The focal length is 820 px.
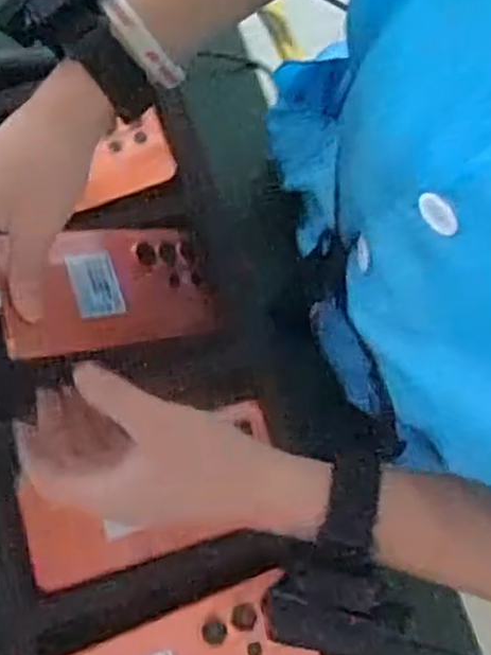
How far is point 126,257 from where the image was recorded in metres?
0.54

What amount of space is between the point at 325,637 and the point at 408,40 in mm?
287

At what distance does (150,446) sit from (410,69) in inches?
9.00

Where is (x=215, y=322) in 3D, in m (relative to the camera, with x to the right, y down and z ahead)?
(-0.021, -0.004, 0.567)

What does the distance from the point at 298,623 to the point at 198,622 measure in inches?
5.07

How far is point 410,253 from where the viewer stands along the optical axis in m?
0.36

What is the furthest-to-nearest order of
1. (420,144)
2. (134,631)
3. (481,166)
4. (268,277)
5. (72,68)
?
(268,277) > (134,631) > (72,68) > (420,144) > (481,166)

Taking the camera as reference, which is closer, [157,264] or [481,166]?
[481,166]

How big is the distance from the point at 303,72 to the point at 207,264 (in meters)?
0.15

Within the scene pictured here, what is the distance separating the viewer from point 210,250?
1.920 ft

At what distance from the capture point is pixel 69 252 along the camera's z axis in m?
0.51

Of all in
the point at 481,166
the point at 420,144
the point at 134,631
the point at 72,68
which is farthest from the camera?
the point at 134,631

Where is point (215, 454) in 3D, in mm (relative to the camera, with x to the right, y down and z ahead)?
(-16, 65, 434)

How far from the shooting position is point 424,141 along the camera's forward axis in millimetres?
333

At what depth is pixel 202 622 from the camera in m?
0.53

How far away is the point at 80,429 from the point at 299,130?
250mm

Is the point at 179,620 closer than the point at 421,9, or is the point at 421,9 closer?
the point at 421,9

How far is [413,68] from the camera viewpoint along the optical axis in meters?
0.34

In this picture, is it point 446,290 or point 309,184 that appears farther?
point 309,184

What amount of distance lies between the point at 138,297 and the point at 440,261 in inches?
9.78

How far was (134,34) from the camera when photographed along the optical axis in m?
0.41

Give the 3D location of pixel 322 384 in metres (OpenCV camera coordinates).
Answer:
(0.053, 0.038, 0.577)

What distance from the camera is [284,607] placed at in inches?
16.52
